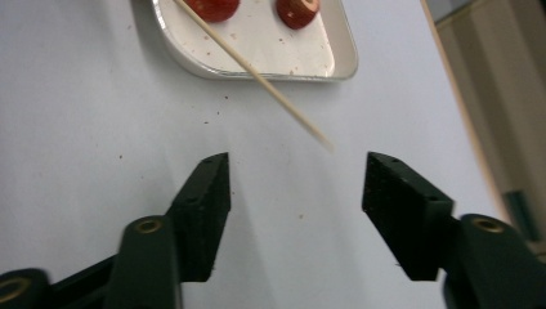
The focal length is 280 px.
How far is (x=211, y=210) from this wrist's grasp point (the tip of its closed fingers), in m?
0.04

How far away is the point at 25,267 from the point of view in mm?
93

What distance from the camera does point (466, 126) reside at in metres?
0.38

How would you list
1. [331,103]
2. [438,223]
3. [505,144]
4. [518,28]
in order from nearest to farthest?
[438,223]
[331,103]
[518,28]
[505,144]

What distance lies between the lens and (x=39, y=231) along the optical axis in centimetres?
9.8

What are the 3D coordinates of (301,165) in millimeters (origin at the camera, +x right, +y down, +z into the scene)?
(19, 7, 179)

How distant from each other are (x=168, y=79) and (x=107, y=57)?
0.03 meters

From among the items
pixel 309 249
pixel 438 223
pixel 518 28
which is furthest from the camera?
pixel 518 28

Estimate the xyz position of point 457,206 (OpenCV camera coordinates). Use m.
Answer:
(0.200, 0.057, 0.299)

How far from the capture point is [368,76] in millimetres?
255

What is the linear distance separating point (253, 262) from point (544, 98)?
135.1 cm

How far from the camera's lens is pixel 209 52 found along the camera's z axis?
0.15 meters

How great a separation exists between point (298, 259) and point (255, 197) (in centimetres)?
4.4

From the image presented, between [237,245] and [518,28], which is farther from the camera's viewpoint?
[518,28]

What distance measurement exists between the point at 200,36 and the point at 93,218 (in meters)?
0.10

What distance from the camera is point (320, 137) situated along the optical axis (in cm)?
19.3

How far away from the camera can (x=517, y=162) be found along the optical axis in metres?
1.10

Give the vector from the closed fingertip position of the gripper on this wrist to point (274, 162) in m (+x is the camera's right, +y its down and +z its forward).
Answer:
(-0.007, -0.001, 0.055)

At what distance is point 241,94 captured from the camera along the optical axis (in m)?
0.17

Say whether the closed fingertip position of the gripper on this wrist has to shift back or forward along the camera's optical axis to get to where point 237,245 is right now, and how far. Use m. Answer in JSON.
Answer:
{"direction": "forward", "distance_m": 0.028}

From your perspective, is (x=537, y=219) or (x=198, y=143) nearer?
(x=198, y=143)

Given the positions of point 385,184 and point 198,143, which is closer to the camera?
point 385,184

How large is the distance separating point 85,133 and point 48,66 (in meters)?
0.03

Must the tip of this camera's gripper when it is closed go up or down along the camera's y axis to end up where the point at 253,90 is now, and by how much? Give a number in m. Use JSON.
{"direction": "up", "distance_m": 0.045}

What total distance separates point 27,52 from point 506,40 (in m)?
1.43

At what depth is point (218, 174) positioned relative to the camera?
86 mm

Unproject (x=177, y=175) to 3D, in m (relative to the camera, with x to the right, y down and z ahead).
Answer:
(-0.045, 0.010, 0.131)
